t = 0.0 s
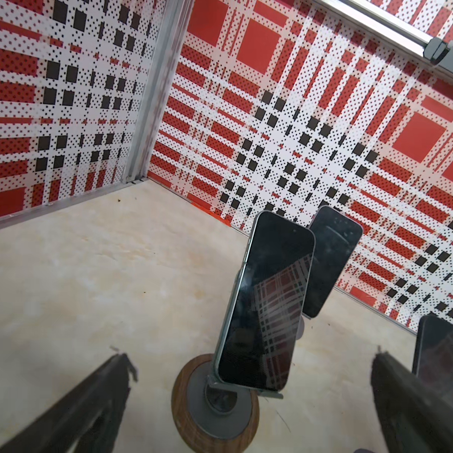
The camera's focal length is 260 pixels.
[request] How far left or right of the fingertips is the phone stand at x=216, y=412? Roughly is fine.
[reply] Left 3 cm.
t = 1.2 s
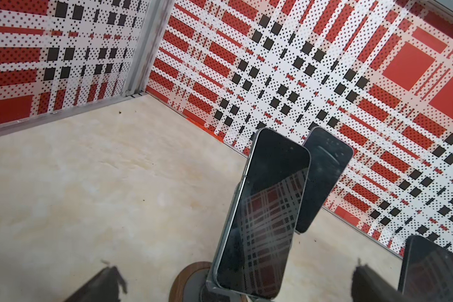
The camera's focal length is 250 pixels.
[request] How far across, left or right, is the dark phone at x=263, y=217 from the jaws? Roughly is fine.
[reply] Right 3 cm.
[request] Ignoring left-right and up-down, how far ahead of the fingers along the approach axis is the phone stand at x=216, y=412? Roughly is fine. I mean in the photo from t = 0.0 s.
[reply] 8 cm.
